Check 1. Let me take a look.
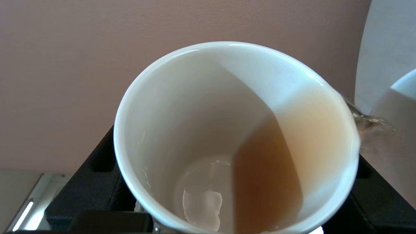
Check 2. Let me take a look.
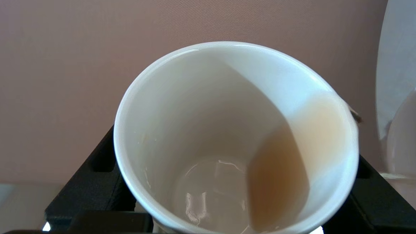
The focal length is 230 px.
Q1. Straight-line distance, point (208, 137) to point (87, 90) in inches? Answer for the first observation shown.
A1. about 9.9 in

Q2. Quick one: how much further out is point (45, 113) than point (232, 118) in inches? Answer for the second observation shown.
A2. about 8.1 in

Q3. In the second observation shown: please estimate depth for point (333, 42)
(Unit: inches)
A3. about 12.2 in

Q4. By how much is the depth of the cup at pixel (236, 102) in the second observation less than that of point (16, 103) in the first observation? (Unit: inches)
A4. 7.8 in

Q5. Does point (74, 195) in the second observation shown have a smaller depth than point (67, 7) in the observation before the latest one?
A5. yes

